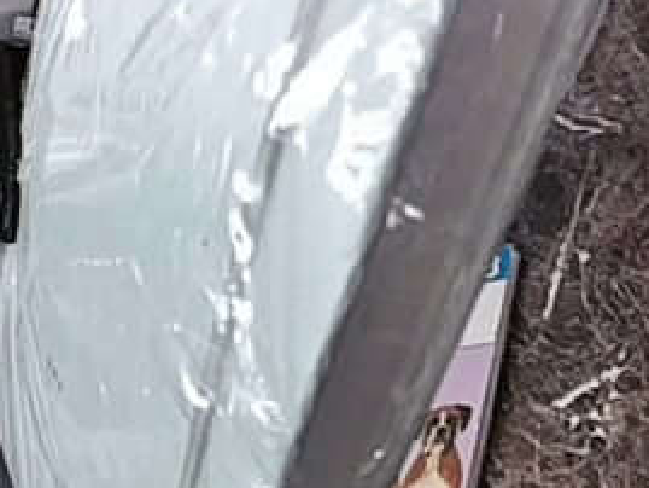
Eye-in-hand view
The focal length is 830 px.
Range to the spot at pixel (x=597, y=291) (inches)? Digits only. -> 16.4
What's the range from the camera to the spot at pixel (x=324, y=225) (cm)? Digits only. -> 8.2
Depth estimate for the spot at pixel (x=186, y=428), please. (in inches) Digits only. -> 4.2
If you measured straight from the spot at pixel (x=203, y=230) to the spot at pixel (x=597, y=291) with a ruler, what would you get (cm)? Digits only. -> 35.1
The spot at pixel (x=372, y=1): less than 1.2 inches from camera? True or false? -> false
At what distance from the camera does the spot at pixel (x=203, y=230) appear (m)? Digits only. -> 0.105
